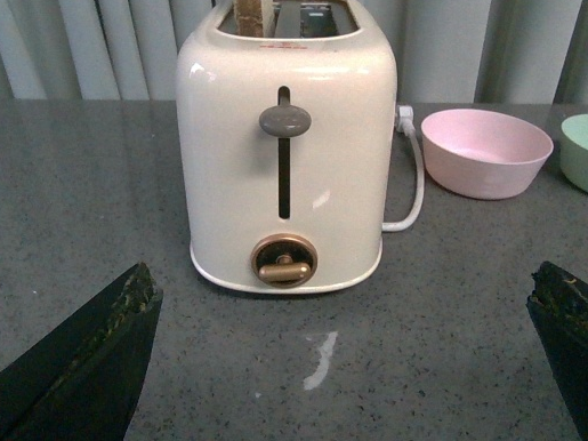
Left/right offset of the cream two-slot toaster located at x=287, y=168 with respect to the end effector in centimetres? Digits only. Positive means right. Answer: -1.4
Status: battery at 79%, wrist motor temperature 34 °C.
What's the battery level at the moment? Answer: The battery is at 79%.
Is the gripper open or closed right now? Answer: It's open.
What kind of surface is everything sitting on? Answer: A dark grey speckled countertop.
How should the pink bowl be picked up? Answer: Gently, by its rim.
